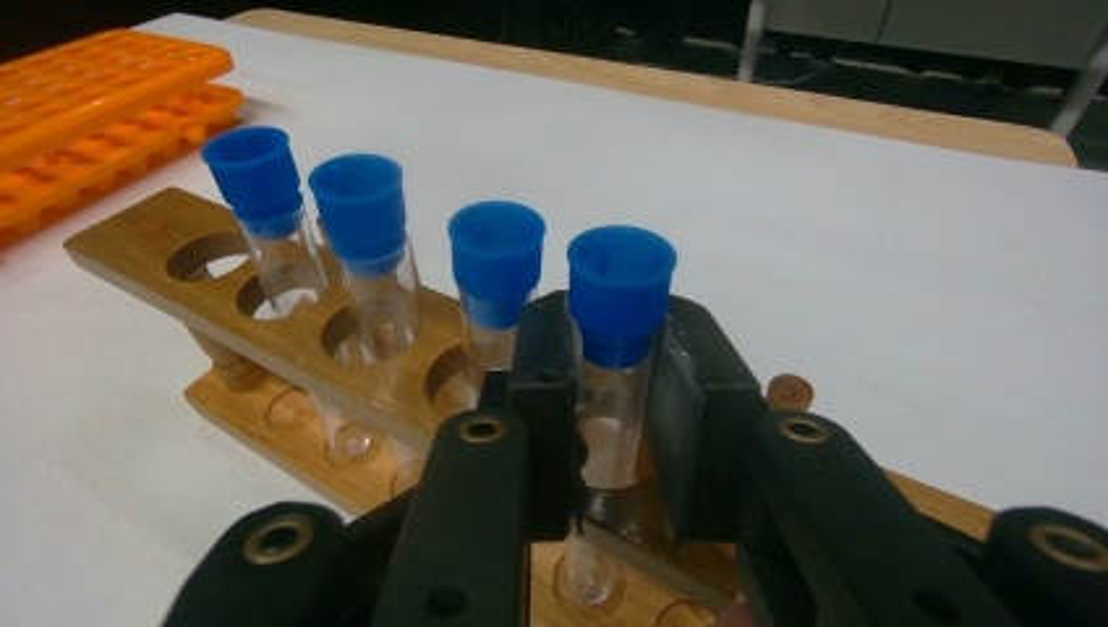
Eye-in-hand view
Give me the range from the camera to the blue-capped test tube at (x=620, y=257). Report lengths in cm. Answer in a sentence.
Looking through the camera, the blue-capped test tube at (x=620, y=257) is about 7.5 cm away.
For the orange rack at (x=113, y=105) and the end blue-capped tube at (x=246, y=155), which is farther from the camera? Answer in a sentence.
Of the orange rack at (x=113, y=105) and the end blue-capped tube at (x=246, y=155), the one farther from the camera is the orange rack.
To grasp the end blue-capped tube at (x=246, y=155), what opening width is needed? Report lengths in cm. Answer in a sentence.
From the image, the width of the end blue-capped tube at (x=246, y=155) is estimated at 1.5 cm.
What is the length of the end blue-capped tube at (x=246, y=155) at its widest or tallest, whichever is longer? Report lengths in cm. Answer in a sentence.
The object referred to as the end blue-capped tube at (x=246, y=155) is roughly 2.4 cm long.
